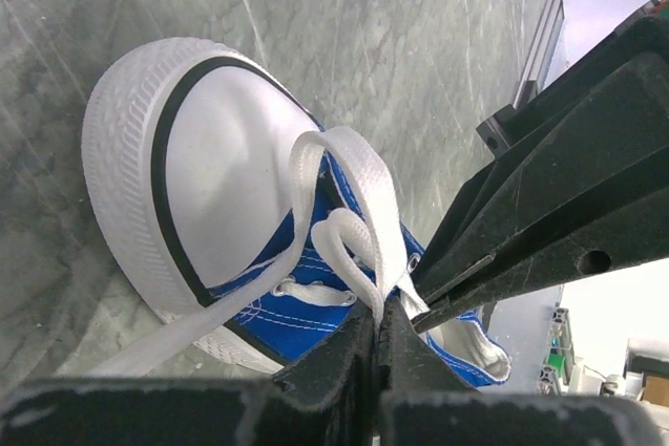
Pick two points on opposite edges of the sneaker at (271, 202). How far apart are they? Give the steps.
Physical span: about 7.8 cm
Edges: (94, 211), (394, 196)
Apparent span = sqrt((394 - 94)^2 + (211 - 196)^2) = 300 px
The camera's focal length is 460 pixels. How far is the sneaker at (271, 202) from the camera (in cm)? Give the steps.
Depth = focal length * physical span / apparent span = 460 * 7.8 / 300 = 12.0 cm
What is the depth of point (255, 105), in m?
0.134
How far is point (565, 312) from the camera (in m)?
0.883
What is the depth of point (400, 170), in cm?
29.4
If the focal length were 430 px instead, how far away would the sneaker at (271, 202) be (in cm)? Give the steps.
Depth = focal length * physical span / apparent span = 430 * 7.8 / 300 = 11.2 cm
